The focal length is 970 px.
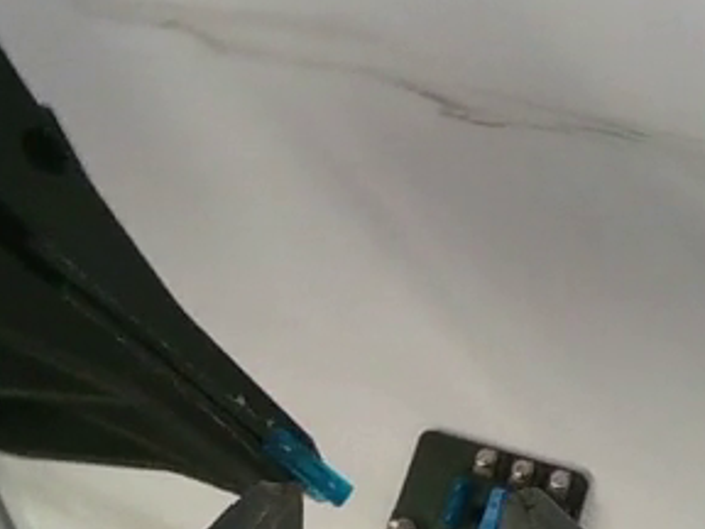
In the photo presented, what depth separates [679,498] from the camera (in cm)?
33.7

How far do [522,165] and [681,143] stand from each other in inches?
2.62

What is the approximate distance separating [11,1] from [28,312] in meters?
0.471

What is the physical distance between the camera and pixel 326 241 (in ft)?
1.454

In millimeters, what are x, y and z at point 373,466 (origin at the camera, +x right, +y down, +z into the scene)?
(9, 83, 389)

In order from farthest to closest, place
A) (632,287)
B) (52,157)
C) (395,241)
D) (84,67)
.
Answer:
(84,67) → (395,241) → (632,287) → (52,157)

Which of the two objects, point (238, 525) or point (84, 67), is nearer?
point (238, 525)

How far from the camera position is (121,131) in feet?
1.711

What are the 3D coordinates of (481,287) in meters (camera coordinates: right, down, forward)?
(0.054, 0.010, 0.403)

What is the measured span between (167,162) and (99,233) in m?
0.317

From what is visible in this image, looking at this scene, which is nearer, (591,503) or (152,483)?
(591,503)

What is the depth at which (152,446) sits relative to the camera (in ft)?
0.653

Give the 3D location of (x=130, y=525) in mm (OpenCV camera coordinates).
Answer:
(-99, 117, 426)

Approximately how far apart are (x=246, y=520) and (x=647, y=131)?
1.071ft

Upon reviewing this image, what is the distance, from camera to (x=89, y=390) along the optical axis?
19.1 cm

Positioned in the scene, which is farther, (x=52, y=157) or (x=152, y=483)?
(x=152, y=483)

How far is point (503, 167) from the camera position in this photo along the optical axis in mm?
423

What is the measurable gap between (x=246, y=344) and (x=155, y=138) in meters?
0.133

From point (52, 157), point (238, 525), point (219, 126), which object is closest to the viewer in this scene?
point (238, 525)

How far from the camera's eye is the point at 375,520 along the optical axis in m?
0.380

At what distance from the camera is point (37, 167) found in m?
0.188

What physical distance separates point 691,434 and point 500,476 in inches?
2.89

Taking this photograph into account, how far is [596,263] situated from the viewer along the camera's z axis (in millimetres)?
387
